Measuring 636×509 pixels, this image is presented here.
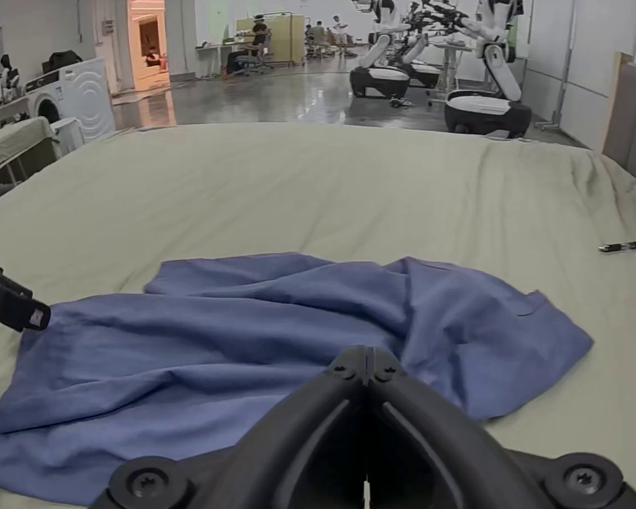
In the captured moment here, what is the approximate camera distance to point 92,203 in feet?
1.913

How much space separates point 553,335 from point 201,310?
37.3 centimetres

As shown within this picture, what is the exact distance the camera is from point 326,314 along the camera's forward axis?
0.316 metres

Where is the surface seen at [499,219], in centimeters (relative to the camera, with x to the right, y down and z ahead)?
(29.9, -5.3, 46.5)

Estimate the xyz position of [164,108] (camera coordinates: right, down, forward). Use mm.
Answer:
(-2316, -2038, 4014)

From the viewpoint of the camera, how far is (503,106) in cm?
192.7

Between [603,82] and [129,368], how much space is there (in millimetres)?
3192

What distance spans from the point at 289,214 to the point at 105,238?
0.326 m

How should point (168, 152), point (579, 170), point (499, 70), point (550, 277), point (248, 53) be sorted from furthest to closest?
1. point (248, 53)
2. point (499, 70)
3. point (168, 152)
4. point (579, 170)
5. point (550, 277)

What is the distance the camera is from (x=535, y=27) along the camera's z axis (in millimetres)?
2441

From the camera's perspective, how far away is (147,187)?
625 mm

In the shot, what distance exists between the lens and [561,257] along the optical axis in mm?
376

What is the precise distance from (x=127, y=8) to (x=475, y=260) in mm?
8509

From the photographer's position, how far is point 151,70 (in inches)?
244.25

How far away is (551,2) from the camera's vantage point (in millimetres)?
1998

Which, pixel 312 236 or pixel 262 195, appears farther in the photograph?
pixel 262 195

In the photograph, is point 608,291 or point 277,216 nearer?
point 608,291

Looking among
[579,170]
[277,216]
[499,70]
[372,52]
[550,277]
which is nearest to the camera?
[550,277]

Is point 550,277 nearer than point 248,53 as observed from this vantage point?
Yes

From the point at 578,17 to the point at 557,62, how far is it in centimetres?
60.5

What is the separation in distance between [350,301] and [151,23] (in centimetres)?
842.8

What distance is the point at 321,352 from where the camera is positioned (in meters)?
0.288

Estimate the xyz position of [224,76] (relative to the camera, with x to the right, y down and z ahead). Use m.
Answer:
(-2.100, -3.662, 5.866)
